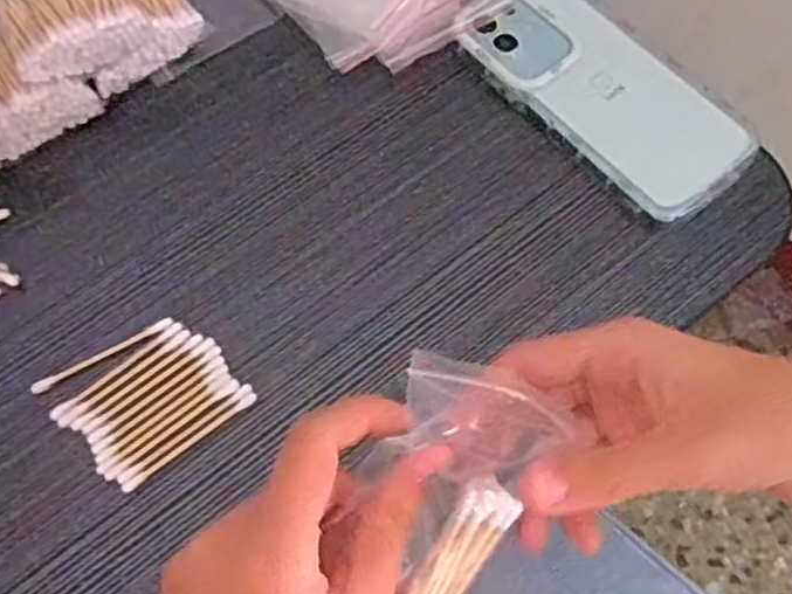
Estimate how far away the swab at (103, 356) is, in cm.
37.4
